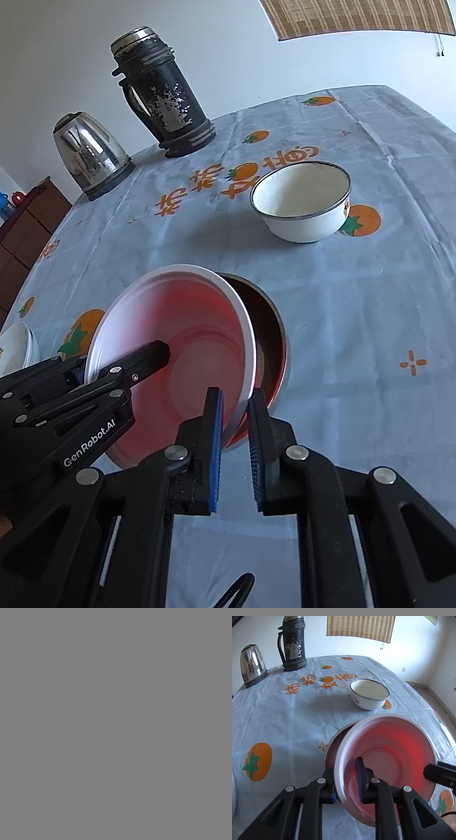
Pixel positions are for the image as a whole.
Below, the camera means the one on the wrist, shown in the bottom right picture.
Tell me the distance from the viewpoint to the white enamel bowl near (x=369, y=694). 30.0cm.
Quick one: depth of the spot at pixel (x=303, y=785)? 15.0cm.
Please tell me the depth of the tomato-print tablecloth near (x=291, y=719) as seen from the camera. 23.6cm.
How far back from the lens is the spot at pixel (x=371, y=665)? 54.0cm.
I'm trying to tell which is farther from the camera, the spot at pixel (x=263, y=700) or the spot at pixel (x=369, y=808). The spot at pixel (x=263, y=700).
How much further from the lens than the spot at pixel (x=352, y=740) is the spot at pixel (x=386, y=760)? 3.6cm.
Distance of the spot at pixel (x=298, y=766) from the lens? 17.0cm.
